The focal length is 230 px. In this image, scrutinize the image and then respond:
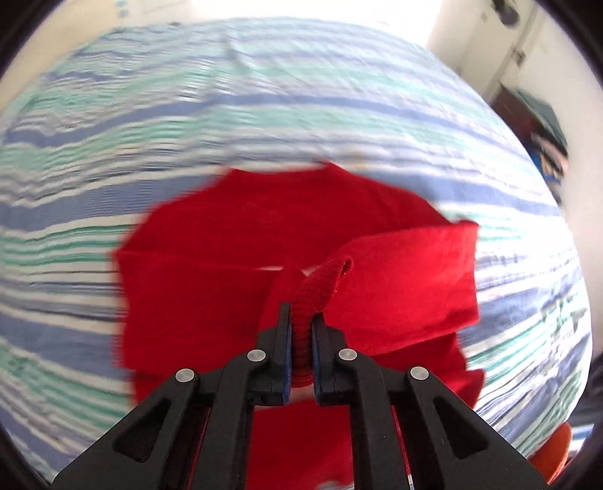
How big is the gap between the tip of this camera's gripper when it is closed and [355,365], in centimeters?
6.4

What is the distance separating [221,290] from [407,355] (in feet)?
0.55

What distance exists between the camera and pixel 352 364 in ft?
0.23

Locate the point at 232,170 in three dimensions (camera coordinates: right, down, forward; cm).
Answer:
(-7.5, -8.9, 24.2)

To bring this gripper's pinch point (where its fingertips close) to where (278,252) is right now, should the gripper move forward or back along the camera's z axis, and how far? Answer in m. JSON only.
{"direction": "forward", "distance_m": 0.082}

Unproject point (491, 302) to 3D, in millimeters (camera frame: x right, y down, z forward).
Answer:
(254, 69, 221)

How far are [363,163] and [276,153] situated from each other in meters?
0.11

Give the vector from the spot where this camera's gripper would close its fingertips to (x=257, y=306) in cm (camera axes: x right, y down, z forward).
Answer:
(-3.2, 0.9, 4.3)

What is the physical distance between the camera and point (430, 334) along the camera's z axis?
0.17 meters

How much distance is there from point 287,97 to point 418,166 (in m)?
0.23

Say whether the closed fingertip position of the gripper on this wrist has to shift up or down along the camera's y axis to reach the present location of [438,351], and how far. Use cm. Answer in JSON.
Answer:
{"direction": "down", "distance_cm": 5.9}

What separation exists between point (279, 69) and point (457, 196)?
0.41 m

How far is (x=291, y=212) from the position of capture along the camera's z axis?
0.23 metres

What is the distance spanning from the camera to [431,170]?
11.30 inches

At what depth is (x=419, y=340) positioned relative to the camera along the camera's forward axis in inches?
6.59

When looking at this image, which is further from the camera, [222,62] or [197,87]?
[222,62]

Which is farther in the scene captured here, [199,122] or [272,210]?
[199,122]

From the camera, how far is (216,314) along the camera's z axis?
0.541 ft

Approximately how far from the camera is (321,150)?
0.27 metres

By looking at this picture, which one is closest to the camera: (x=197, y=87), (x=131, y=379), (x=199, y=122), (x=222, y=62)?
(x=131, y=379)

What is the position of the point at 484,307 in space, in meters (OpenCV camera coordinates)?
(0.236, 0.073, 0.218)

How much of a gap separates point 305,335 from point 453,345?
0.17m

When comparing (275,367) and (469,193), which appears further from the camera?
(469,193)

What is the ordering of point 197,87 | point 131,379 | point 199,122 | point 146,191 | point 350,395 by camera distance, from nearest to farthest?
point 350,395
point 131,379
point 146,191
point 199,122
point 197,87

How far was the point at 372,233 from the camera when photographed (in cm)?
22.8

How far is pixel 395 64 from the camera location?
473 mm

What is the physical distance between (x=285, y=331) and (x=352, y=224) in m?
0.17
